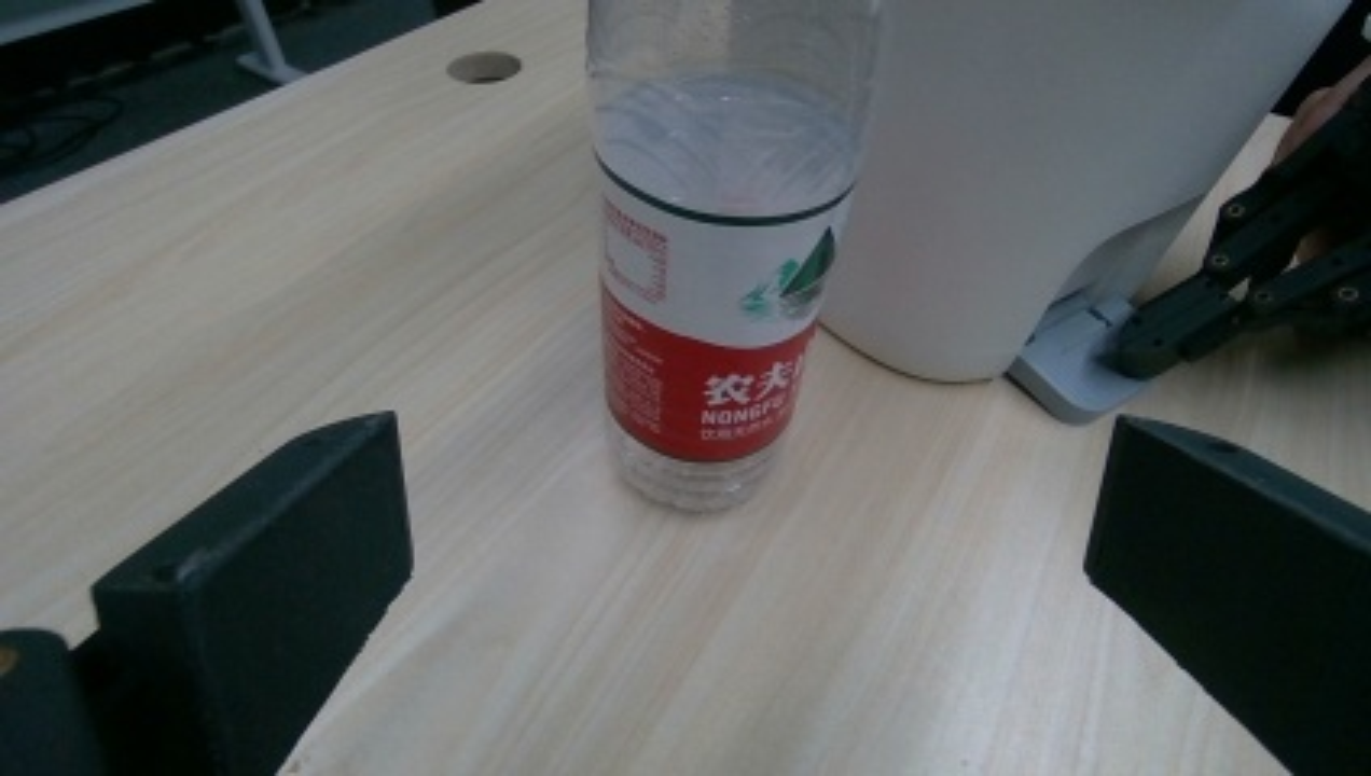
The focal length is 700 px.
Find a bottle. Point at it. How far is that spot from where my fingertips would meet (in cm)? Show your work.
Where the fingertips would meet: at (745, 435), depth ≈ 11.4 cm
Bottle: at (729, 82), depth ≈ 13.0 cm
Ahead = object depth - fingertip depth = 13.0 - 11.4 = 1.6 cm
Right of the fingertips ≈ -0.2 cm
Down from the fingertips ≈ -6.4 cm
Straight-line distance = √(ahead² + right² + down²) = √(1.6² + (-0.2)² + (-6.4)²) = 6.6 cm
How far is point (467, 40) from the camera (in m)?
0.499
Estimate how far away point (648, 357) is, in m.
0.188
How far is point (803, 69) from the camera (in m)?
0.128
